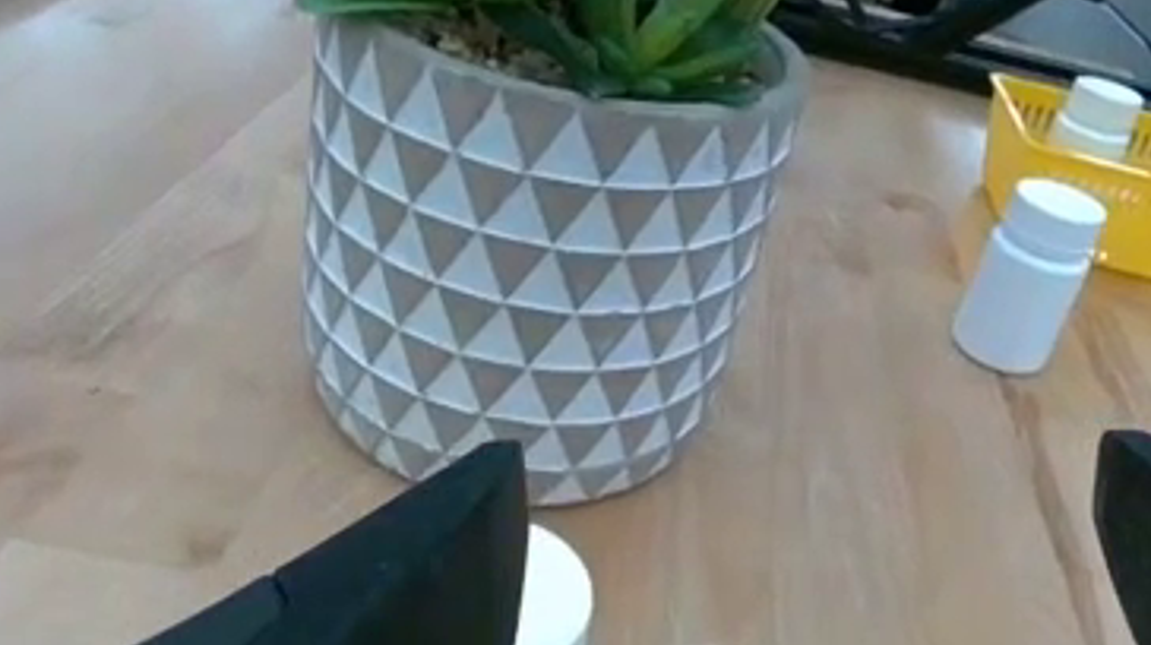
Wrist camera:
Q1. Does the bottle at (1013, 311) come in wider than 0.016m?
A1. Yes

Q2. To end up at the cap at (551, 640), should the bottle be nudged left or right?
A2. left

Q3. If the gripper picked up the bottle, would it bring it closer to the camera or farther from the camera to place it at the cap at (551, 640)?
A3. closer

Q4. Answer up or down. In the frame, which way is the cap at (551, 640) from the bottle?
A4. down

